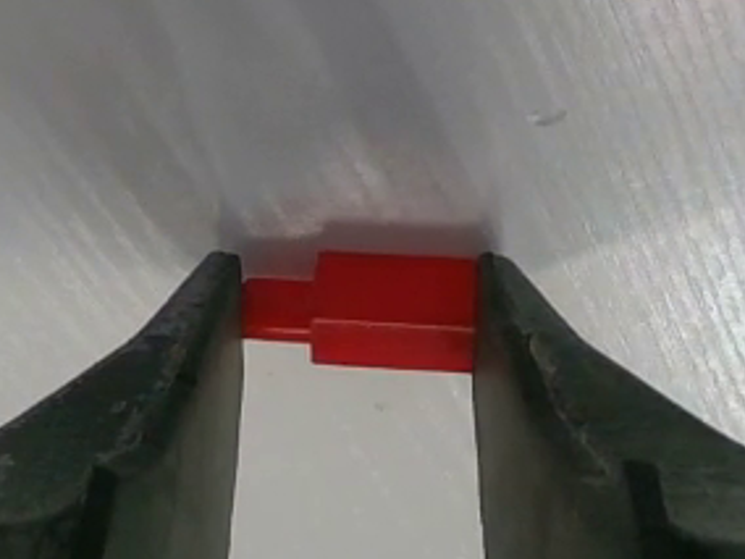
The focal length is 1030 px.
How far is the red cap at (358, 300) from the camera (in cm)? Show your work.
Real size ≈ 1.6 cm
Opposite edges: (356, 365), (361, 255)
Size in pixels = √((361 − 356)² + (365 − 255)²) = 110 px
Depth = focal length × real size / size in pixels = 1030 × 1.6 / 110 = 15.0 cm
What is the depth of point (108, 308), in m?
0.158
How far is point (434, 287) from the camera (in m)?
0.145
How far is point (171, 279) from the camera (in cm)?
15.4
